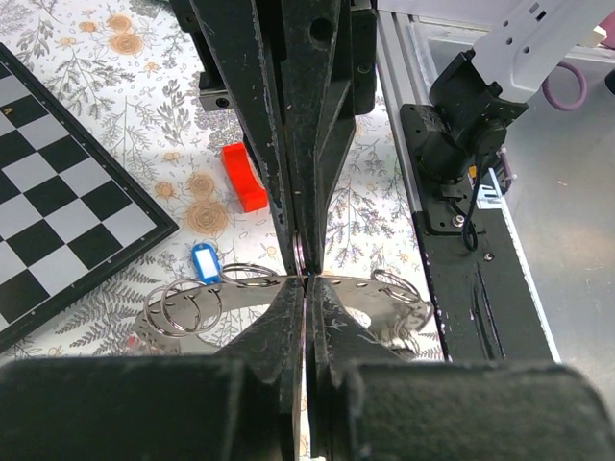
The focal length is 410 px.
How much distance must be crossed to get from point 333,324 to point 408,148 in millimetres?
472

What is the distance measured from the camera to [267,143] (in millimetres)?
134

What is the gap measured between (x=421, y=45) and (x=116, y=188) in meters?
0.51

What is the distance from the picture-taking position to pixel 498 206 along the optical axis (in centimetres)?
51.6

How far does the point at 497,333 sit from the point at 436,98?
25.8 centimetres

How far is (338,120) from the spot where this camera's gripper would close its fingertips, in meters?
0.07

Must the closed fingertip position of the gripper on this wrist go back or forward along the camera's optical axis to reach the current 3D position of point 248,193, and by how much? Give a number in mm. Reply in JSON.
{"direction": "forward", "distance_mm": 293}

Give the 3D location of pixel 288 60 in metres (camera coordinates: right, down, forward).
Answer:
(-0.006, -0.052, 0.126)

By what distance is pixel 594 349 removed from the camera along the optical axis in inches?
17.44

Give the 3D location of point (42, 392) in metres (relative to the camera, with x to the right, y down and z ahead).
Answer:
(-0.020, 0.012, 0.032)

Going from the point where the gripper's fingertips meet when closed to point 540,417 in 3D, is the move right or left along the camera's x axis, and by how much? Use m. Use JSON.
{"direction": "right", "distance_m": 0.016}

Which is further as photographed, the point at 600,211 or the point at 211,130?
the point at 600,211

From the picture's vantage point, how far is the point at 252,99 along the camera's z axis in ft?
0.43

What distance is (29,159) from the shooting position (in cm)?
41.2

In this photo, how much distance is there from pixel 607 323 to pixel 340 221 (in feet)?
1.08

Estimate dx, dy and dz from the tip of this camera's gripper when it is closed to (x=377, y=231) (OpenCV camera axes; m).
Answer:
(0.078, -0.019, 0.320)

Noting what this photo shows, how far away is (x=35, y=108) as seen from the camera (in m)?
0.44

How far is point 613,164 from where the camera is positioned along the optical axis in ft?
1.96

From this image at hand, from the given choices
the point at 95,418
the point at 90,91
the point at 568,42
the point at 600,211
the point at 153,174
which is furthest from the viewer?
the point at 600,211

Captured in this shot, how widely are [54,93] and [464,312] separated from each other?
0.53 metres

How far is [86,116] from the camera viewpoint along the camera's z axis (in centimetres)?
47.3

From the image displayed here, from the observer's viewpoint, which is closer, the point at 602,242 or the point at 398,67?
the point at 602,242

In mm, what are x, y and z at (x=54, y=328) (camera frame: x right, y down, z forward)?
(-221, 86, 361)

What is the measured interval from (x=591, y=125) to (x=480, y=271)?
1.206 ft

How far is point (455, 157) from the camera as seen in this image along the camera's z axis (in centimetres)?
47.0

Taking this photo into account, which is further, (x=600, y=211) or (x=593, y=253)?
(x=600, y=211)

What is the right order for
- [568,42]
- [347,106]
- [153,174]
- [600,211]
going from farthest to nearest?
[600,211] > [153,174] > [568,42] > [347,106]
